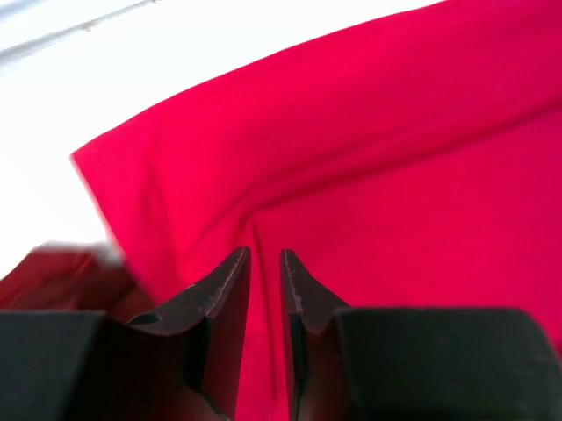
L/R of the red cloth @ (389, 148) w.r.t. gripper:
right
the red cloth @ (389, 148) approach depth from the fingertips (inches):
4.3
